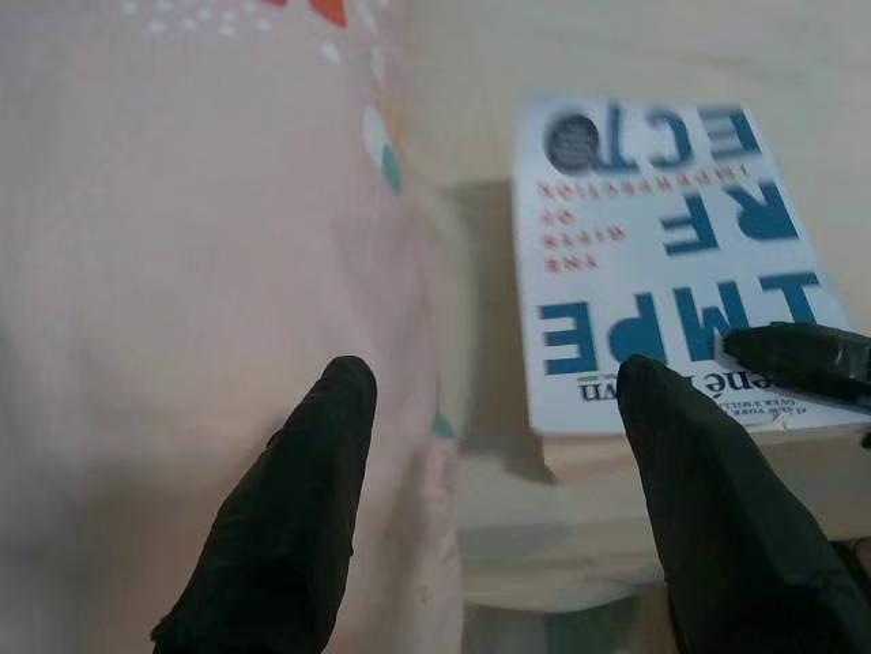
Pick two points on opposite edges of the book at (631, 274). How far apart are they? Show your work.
Real size ≈ 14.2 cm
Edges: (519, 291), (812, 248)
Apparent size = √((812 - 519)² + (291 - 248)²) = 296 px
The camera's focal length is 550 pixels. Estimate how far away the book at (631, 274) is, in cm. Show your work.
Distance = focal length · real size / apparent size = 550 · 14.2 / 296 = 26.4 cm
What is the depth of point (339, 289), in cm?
19.2
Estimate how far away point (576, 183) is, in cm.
30.0
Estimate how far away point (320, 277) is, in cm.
18.9
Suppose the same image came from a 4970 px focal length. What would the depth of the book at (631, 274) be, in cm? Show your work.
Distance = focal length · real size / apparent size = 4970 · 14.2 / 296 = 238.4 cm
